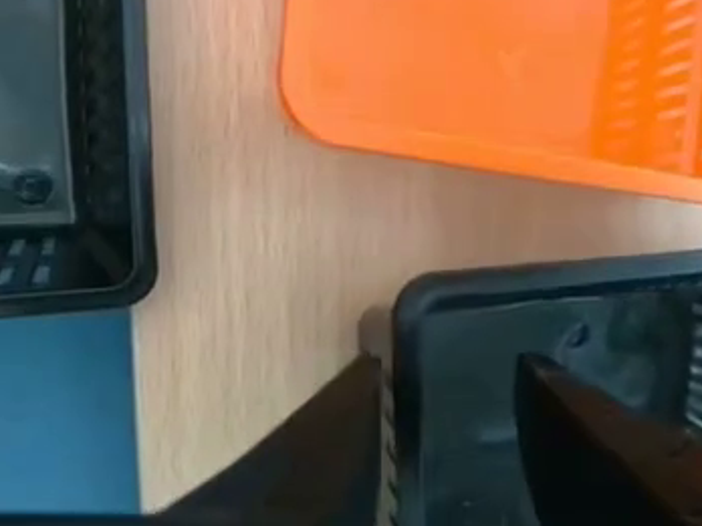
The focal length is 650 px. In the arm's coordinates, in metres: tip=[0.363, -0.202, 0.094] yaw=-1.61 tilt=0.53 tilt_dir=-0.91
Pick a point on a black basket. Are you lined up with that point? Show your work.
Black basket: pixel (684, 406)
Where the gripper would land: (330, 335)
Error right in the image: about 0.117 m
Error up in the image: about -0.027 m
Image right, in the arm's axes = (cos(yaw), sin(yaw)) = (cos(-1.61), sin(-1.61)) = (-0.039, -0.999)
Image up, in the arm's axes = (-sin(yaw), cos(yaw)) = (0.999, -0.039)
Move = error right * image right + error up * image up = 0.117 * (-0.039, -0.999) + (-0.027) * (0.999, -0.039) = (-0.032, -0.116) m
Target = tip + move = (0.363, -0.202) + (-0.032, -0.116) = (0.331, -0.318) m
Length of the move = sqrt((-0.032)^2 + (-0.116)^2) = 0.120 m
Lined up (within 0.02 m)? 0.120 >= 0.02, so no
